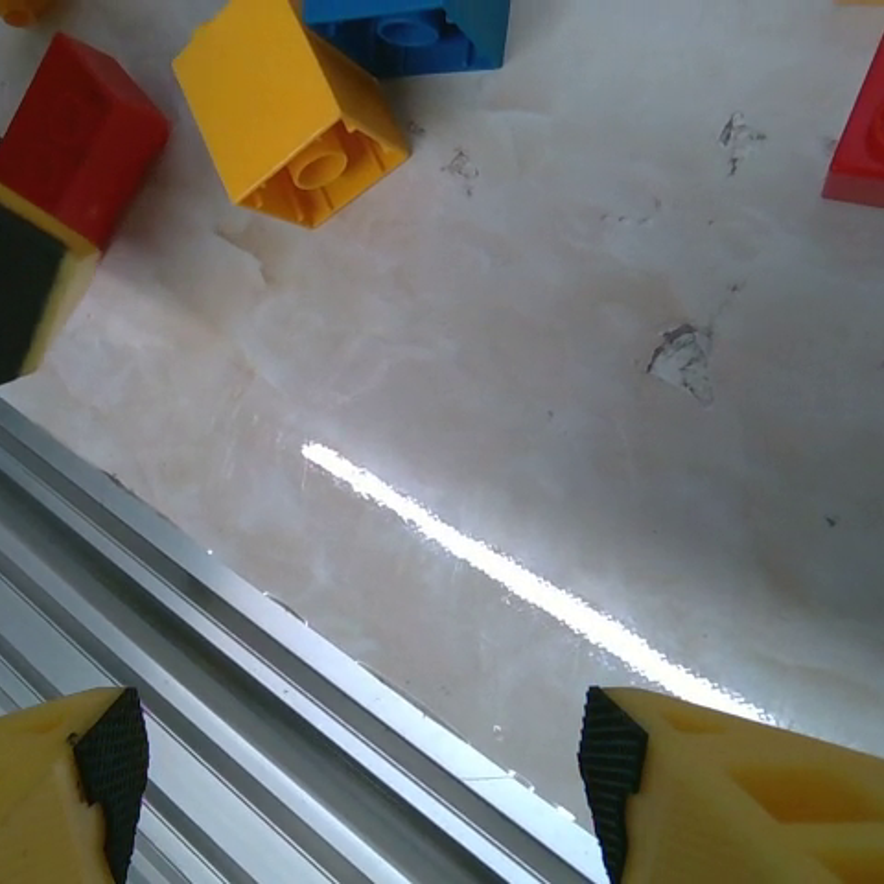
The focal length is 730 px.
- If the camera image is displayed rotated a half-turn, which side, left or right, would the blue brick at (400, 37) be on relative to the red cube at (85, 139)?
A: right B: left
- B
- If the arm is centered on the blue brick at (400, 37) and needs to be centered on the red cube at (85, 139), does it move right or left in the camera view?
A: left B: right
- A
